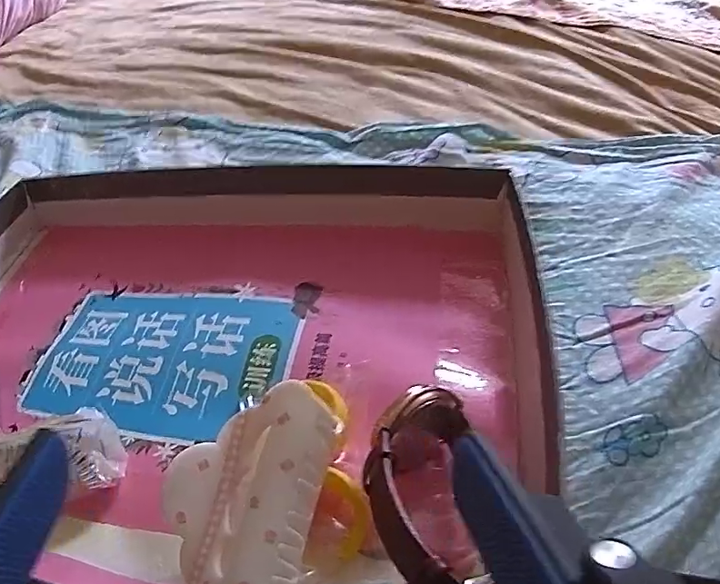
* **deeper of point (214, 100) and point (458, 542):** point (214, 100)
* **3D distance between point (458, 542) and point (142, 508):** 0.114 m
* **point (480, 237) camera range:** 0.292 m
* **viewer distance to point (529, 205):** 0.310 m
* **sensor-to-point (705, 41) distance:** 0.537 m
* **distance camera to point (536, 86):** 0.440 m
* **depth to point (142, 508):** 0.184 m
